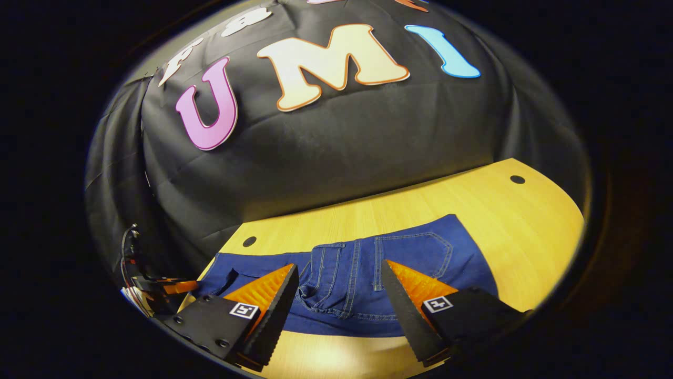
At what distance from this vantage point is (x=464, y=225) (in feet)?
0.905

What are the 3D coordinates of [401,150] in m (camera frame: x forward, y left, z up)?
(0.420, -0.175, 0.131)

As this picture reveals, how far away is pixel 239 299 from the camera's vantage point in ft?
0.240

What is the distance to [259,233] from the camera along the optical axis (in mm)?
519

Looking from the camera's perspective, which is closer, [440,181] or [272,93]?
[272,93]

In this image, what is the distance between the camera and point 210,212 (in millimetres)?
587

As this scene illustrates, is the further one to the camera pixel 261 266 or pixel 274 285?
pixel 261 266

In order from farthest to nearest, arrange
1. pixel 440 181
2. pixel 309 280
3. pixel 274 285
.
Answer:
pixel 440 181, pixel 309 280, pixel 274 285

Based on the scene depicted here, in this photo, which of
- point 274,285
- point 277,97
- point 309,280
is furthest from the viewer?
point 277,97

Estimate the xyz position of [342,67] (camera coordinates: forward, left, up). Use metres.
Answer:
(0.311, -0.012, 0.362)

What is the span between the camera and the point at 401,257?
0.798ft

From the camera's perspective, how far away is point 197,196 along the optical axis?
1.775ft

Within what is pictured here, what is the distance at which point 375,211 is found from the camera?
437mm

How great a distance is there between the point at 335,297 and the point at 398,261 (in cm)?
11.9

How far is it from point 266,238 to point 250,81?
541 millimetres

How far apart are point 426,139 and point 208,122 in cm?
65.5

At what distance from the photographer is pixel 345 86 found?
337mm

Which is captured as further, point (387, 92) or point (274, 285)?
point (387, 92)

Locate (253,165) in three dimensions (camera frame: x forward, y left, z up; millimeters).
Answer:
(460, 254, 96)

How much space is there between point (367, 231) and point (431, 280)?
0.287 m

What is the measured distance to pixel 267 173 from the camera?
1.563 feet

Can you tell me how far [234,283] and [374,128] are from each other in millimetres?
569

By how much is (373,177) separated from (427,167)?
17.2 cm
